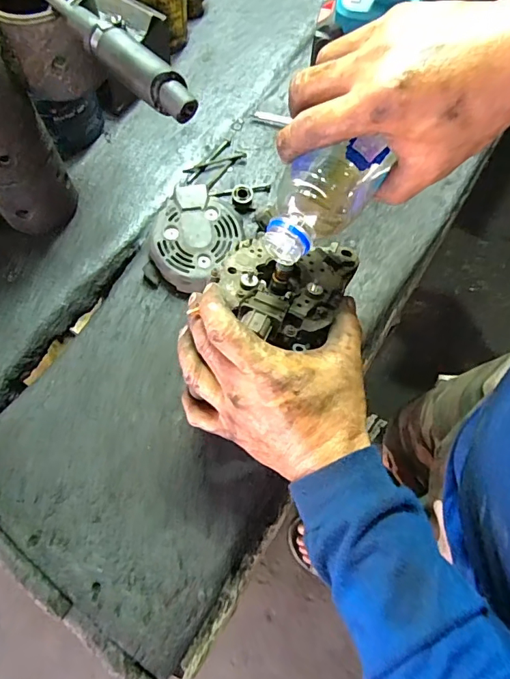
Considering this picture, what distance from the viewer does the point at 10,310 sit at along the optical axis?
48.8cm

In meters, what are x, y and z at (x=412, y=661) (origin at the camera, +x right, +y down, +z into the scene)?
(0.080, 0.166, 0.267)

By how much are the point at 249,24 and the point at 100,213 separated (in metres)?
0.392

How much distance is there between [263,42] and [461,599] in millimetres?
686

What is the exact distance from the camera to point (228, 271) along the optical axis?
35.7 cm

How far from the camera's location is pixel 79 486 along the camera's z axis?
44.4 centimetres

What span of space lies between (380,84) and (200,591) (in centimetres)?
41.2

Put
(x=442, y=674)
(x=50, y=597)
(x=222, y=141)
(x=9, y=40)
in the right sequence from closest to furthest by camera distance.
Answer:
(x=442, y=674) < (x=9, y=40) < (x=50, y=597) < (x=222, y=141)

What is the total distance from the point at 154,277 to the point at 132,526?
0.253 m

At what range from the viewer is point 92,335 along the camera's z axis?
0.491 meters

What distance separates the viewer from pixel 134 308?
50.2 cm

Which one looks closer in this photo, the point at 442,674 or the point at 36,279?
the point at 442,674

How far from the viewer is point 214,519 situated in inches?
17.60

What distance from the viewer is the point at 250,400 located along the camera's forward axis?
12.32 inches

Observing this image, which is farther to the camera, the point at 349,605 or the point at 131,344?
the point at 131,344

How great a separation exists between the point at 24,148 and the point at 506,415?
18.26 inches

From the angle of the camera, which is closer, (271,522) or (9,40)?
(9,40)

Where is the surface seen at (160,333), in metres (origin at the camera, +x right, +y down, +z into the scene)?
(-0.107, -0.009, 0.497)

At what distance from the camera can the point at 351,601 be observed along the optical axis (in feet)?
0.960

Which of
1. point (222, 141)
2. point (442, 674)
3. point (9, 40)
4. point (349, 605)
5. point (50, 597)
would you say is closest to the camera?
point (442, 674)

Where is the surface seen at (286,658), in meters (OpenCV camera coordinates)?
(0.061, 0.700, 1.108)

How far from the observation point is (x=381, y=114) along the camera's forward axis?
24.4cm

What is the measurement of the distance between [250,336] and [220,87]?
461 millimetres
